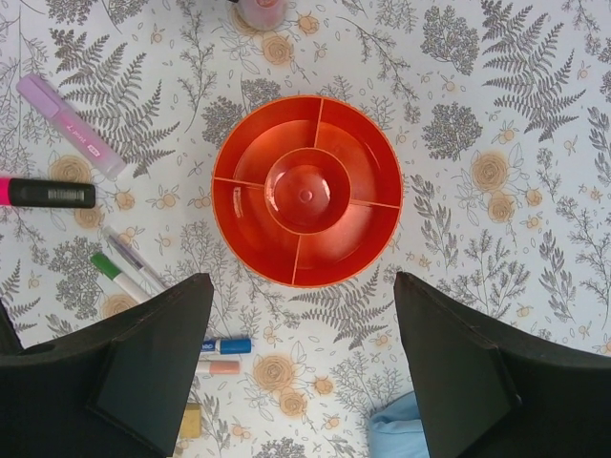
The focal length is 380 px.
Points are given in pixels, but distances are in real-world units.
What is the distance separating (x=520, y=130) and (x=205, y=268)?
0.359m

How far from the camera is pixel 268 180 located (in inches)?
10.41

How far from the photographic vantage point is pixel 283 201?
34.9cm

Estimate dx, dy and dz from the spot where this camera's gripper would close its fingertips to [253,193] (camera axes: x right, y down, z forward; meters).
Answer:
(-0.048, -0.057, 0.208)

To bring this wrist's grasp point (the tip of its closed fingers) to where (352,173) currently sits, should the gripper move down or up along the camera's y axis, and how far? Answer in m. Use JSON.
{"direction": "up", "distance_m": 0.077}

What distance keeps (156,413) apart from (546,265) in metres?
0.436

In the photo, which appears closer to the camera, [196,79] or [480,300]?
[196,79]

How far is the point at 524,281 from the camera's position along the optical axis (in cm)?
41.0

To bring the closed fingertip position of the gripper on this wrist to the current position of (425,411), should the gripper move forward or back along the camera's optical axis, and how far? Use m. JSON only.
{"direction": "back", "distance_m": 0.036}

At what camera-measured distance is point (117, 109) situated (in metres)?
0.364

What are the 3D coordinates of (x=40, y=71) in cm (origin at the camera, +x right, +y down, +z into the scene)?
(-25.3, -15.5, 35.4)

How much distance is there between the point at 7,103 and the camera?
358 millimetres

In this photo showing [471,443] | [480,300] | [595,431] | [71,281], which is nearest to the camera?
[595,431]

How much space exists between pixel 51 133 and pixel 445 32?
0.403 meters

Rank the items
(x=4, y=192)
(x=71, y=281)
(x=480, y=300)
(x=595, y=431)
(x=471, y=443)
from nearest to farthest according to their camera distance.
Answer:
(x=595, y=431), (x=471, y=443), (x=4, y=192), (x=71, y=281), (x=480, y=300)

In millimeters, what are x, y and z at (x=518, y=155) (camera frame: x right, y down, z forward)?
(225, -83, 393)

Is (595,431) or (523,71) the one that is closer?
(595,431)

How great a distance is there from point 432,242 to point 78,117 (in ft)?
1.227

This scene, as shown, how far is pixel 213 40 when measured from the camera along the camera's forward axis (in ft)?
1.187

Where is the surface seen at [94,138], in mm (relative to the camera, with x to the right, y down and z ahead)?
(-201, -90, 353)

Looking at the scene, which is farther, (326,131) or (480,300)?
(480,300)

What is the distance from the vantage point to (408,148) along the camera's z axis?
15.17 inches

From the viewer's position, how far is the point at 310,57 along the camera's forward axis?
1.211 ft

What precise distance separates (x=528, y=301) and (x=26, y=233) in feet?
1.754

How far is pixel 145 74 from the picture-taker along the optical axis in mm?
362

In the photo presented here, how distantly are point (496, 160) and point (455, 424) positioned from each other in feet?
1.198

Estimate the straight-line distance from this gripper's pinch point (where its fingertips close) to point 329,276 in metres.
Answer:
0.164
